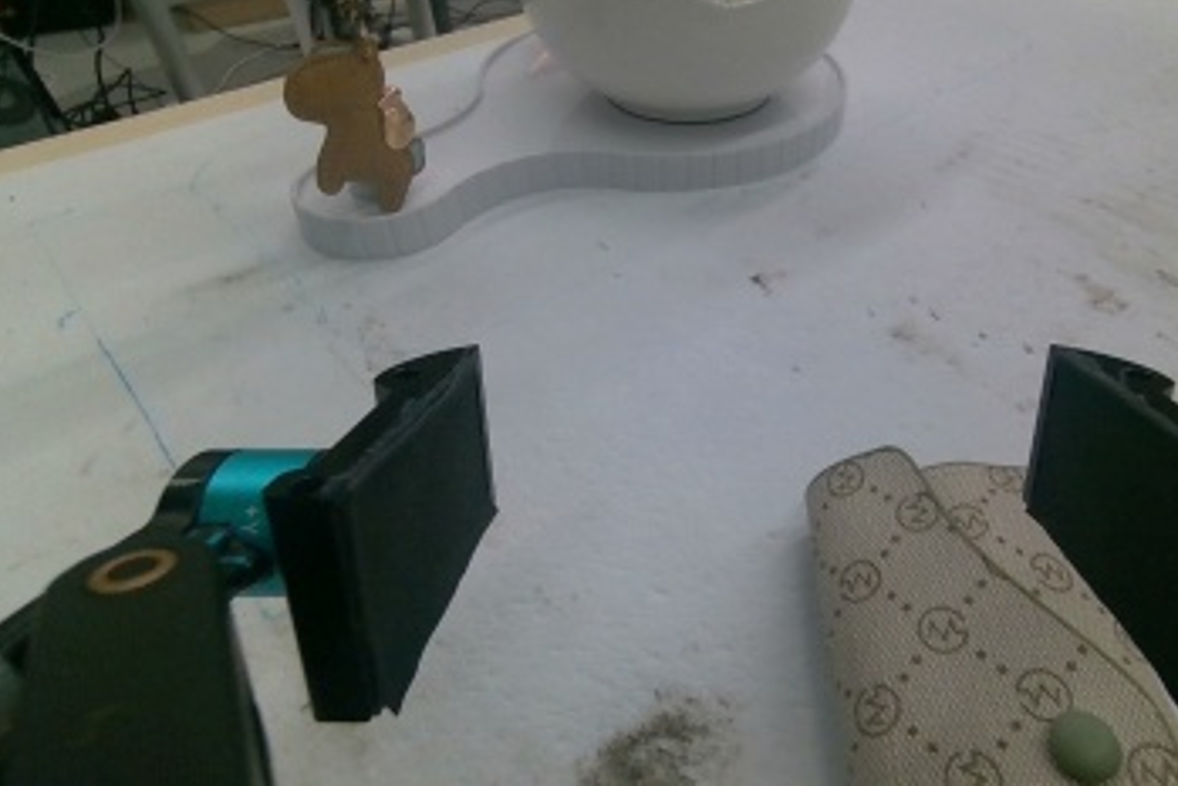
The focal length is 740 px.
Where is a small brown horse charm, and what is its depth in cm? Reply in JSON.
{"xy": [339, 96], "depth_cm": 21.6}
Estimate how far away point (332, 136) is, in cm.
22.2
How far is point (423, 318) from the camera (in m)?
0.232
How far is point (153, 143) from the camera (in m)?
0.310
